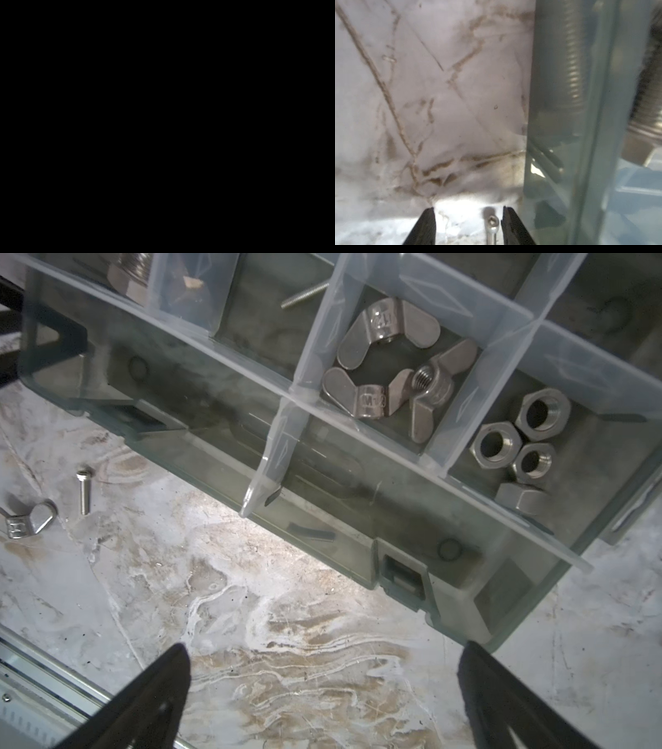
- fingertip-to-small silver screw located at x=491, y=228 distance: 2.5 cm
